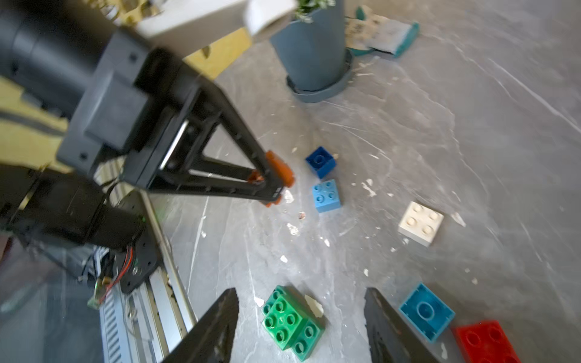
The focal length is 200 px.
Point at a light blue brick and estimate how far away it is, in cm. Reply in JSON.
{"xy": [327, 195], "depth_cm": 25.7}
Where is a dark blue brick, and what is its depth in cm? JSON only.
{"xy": [321, 162], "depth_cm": 28.3}
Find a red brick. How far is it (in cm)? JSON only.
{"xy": [486, 344], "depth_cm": 15.7}
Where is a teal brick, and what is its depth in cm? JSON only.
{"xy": [426, 311], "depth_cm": 17.8}
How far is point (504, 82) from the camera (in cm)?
27.4
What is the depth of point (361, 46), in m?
0.377
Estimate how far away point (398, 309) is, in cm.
20.1
